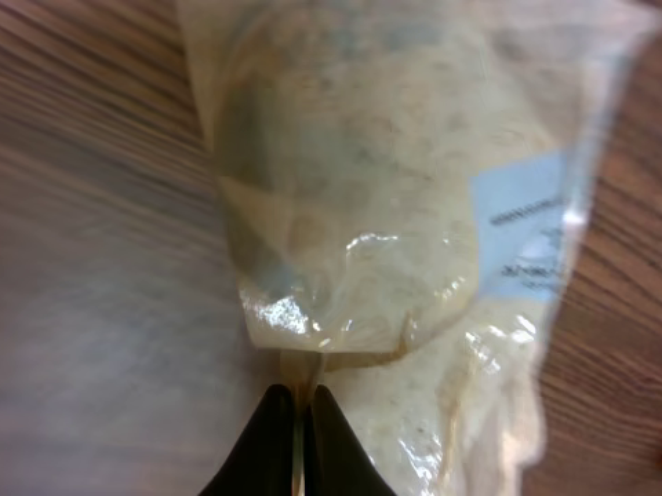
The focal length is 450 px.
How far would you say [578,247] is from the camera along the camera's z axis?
0.582ft

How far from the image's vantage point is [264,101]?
0.14 m

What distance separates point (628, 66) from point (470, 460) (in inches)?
6.23

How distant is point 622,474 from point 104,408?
0.794 ft

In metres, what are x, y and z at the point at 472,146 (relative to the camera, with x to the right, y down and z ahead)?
(0.046, -0.033, 0.149)

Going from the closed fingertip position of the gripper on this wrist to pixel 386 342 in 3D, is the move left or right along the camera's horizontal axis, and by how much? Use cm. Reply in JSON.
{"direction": "right", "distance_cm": 2.7}

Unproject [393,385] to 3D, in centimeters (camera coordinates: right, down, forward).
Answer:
(2.3, 5.1, 16.9)

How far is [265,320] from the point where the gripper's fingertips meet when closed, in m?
0.07

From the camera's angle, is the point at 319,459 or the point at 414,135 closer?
the point at 319,459

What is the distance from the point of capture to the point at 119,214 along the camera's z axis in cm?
13.8

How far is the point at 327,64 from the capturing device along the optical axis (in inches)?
5.26

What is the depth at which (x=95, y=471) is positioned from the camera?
16.8cm

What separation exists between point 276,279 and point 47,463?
115mm

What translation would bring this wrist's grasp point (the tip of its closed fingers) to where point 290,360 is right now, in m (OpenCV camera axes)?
(-0.008, 0.007, 0.071)

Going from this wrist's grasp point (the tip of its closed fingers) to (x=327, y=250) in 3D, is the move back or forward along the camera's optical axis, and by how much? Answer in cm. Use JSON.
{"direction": "forward", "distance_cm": 5.9}

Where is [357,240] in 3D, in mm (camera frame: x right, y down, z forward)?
(9, -3, 155)

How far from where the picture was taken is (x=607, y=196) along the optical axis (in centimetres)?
17.2

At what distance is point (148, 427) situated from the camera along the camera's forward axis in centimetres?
16.6

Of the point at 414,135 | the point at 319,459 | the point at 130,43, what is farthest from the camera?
the point at 414,135

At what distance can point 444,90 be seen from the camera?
0.14 m

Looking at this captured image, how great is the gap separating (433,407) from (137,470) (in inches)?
4.70

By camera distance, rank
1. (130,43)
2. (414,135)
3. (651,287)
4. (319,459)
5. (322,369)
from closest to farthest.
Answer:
(319,459) < (130,43) < (414,135) < (322,369) < (651,287)

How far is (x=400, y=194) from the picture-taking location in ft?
0.50

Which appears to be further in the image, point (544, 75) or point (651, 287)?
point (651, 287)

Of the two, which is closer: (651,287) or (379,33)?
(379,33)

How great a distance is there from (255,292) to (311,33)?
0.280ft

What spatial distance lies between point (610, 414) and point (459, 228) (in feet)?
0.42
